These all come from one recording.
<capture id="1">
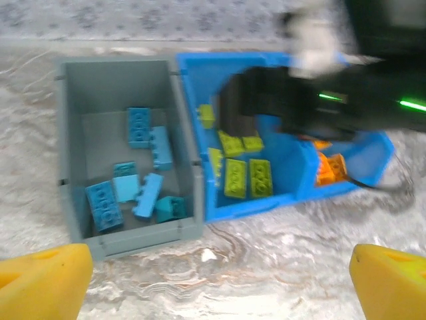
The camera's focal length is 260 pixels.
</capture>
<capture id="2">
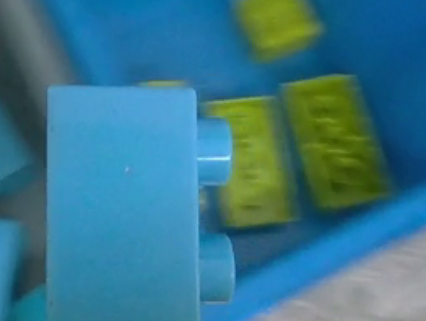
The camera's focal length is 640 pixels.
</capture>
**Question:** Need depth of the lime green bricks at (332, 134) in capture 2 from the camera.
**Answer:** 12.2 inches

